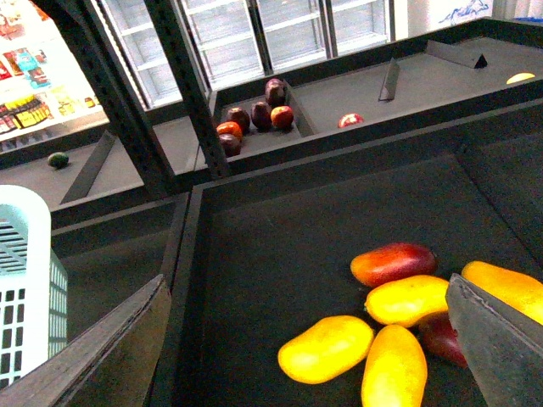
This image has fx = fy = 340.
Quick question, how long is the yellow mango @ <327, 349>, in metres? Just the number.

0.119

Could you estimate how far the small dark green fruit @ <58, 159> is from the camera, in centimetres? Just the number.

141.0

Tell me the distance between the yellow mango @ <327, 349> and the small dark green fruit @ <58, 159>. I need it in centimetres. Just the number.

143.8

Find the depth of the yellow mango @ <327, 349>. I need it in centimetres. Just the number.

41.5

